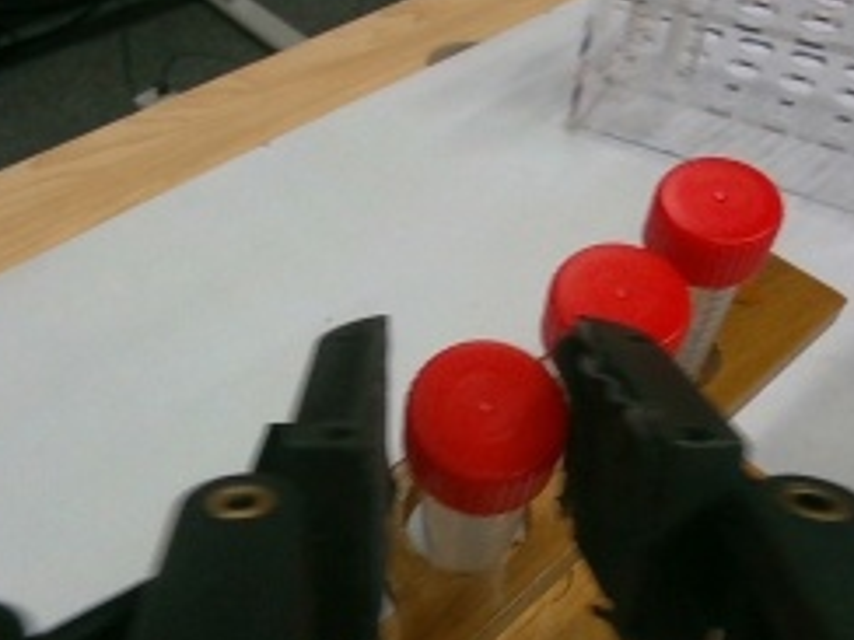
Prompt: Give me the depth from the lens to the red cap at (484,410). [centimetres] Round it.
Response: Approximately 8 cm

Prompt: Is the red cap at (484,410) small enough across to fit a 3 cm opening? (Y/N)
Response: Y

